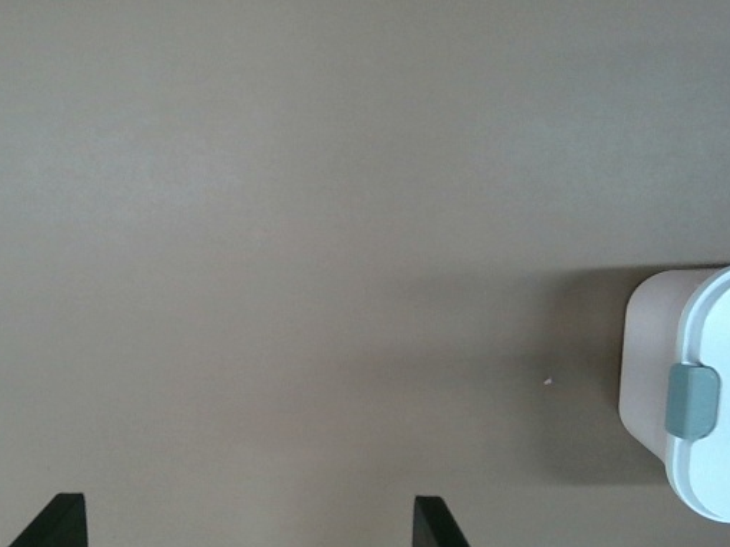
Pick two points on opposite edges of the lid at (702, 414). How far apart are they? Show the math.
Real span ~ 20.9 cm
Opposite edges: (702, 284), (702, 514)
Span in pixels = 514 - 284 = 230 px
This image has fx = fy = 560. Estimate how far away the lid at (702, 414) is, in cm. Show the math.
Depth = focal length * real span / span in pixels = 560 * 20.9 / 230 = 50.9 cm
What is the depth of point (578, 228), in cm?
60.4
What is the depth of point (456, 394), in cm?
64.3
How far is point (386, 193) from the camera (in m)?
0.606
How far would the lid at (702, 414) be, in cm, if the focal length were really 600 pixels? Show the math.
Depth = focal length * real span / span in pixels = 600 * 20.9 / 230 = 54.5 cm
